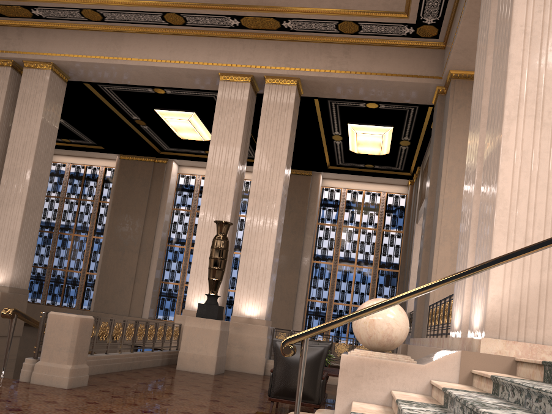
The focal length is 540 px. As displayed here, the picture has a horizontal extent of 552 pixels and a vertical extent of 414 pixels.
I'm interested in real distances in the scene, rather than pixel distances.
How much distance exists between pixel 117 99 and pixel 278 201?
248 inches

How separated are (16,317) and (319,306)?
1288 centimetres

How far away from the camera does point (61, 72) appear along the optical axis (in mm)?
13469

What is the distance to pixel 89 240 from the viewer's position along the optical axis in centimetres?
1989

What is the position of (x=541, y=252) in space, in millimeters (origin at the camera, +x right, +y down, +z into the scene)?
(2143, 363, 4285)

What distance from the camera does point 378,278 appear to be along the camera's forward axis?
17965mm

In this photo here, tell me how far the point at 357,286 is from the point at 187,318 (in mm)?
9549

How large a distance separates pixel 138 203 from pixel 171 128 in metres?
3.85

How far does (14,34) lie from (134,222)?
7.50 m

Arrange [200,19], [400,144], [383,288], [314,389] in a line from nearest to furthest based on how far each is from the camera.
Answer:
[314,389] → [200,19] → [400,144] → [383,288]

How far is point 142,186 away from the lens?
63.6 ft

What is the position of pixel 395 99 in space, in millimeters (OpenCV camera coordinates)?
(2691, -2387, 12371)

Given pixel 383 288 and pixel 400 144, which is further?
pixel 383 288

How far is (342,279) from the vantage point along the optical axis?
18149 mm

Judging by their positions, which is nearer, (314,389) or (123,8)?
(314,389)

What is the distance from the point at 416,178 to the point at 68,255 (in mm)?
12636

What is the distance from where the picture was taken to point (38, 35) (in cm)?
1315

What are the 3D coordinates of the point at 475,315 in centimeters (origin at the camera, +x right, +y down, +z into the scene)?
(176, 95, 462)

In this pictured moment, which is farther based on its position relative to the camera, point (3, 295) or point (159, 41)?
point (159, 41)

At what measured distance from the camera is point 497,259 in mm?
3692

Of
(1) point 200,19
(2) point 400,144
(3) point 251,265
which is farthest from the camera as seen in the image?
(2) point 400,144

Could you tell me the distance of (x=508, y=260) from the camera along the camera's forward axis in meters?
3.68

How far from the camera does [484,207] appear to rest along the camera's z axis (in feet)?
15.9
